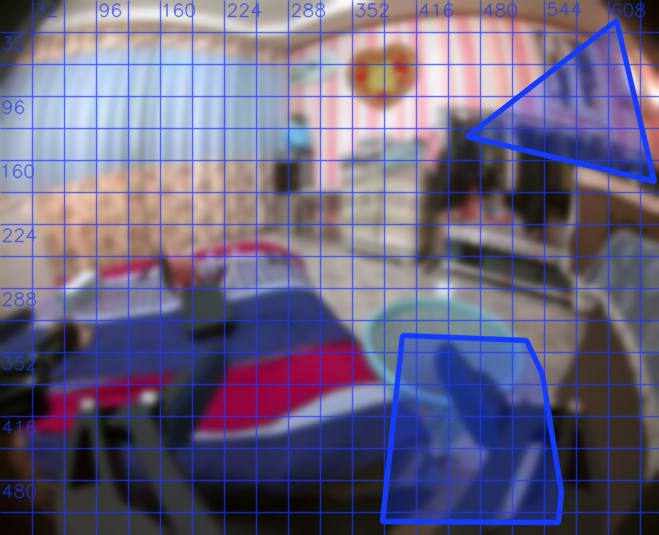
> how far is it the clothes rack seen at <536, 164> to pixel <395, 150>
approximately 1.11 metres
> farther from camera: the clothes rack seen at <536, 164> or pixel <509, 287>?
pixel <509, 287>
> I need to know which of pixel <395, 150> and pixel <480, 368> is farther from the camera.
pixel <395, 150>
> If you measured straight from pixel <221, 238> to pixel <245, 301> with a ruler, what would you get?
approximately 2.62 metres
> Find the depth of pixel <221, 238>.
approximately 2.74 metres
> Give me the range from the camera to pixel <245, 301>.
approximately 0.41 metres
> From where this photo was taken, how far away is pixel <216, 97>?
approximately 2.11 metres
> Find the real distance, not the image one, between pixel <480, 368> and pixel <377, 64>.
approximately 2.87 metres
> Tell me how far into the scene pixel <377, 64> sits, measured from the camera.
approximately 2.00 metres
